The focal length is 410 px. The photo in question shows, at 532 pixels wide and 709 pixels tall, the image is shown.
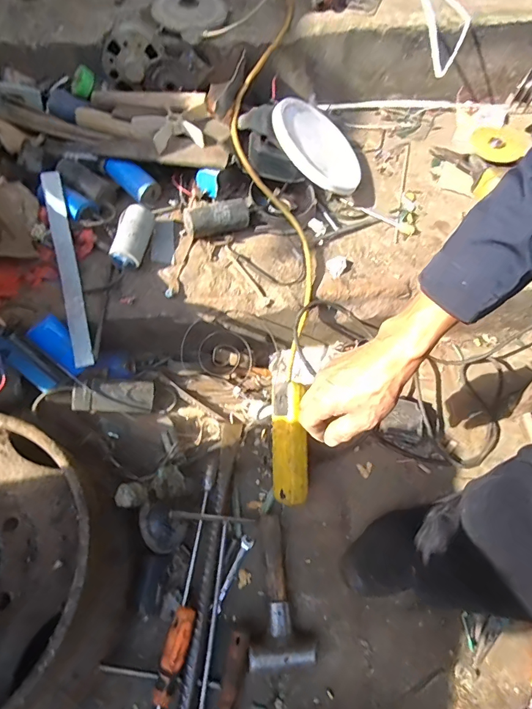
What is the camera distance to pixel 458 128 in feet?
3.117

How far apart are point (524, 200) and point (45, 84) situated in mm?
950

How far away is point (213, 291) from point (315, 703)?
2.054ft

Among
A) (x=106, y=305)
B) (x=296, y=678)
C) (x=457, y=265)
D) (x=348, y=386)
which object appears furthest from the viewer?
(x=106, y=305)

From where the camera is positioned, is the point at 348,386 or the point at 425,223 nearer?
the point at 348,386

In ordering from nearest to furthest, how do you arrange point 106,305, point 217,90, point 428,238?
point 106,305, point 428,238, point 217,90

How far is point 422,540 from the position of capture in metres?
0.522

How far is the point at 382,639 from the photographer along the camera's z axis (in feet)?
1.976

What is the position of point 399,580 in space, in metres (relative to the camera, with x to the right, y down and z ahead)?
(0.196, 0.334, 0.602)

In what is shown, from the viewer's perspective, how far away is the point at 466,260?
34.8cm

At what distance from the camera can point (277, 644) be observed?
1.839 ft

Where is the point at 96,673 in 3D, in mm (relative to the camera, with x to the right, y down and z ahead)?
(-221, 415, 532)

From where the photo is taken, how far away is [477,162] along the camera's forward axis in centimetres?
79.7

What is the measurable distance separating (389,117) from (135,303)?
75.3cm

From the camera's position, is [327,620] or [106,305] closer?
[327,620]

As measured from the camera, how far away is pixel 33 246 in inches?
26.81

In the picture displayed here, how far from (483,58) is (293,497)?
1.029 m

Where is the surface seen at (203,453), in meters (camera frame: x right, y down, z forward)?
(-0.107, 0.169, 0.695)

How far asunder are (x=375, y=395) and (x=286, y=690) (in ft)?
1.526

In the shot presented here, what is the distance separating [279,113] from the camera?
0.716 meters

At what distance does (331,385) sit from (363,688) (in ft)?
1.544

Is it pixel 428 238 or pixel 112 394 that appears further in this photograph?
pixel 428 238

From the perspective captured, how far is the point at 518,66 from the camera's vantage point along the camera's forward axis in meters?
0.932
